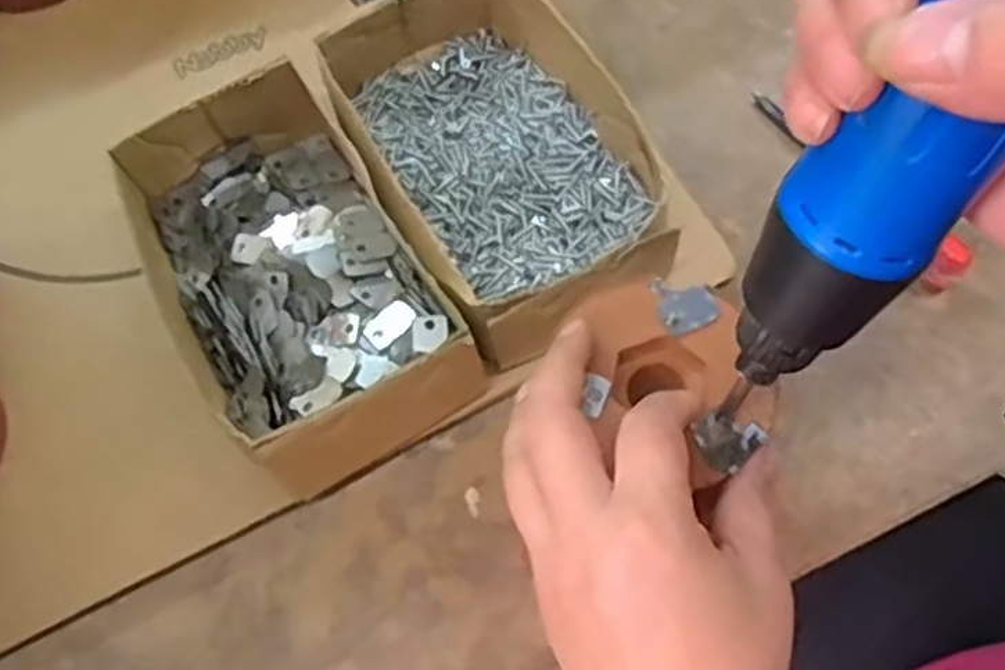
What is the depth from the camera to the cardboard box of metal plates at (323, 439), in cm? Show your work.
Edges: (170, 114), (394, 453)
Actual size across the view ≈ 18.2 cm
Apparent size = √((394 - 170)² + (453 - 114)²) = 406 px
Focal length ≈ 890 px
Distance = focal length × actual size / apparent size = 890 × 18.2 / 406 = 39.9 cm
